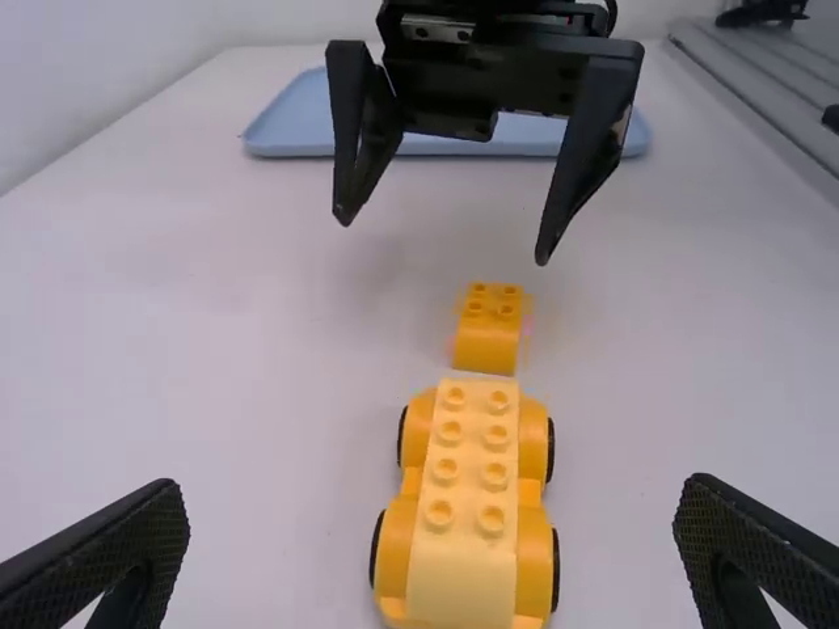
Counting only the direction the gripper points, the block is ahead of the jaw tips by 156 mm.
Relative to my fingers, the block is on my right.
